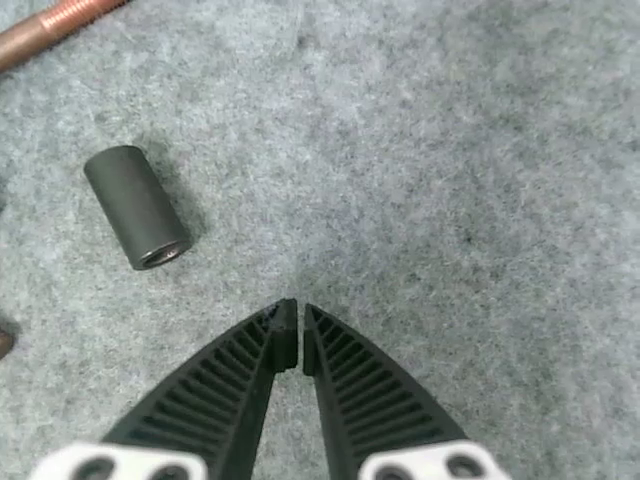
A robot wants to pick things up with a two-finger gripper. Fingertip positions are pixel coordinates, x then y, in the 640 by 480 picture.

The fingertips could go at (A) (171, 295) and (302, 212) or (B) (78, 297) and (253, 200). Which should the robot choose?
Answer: B

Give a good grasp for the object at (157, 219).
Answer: [[89, 240], [201, 177]]

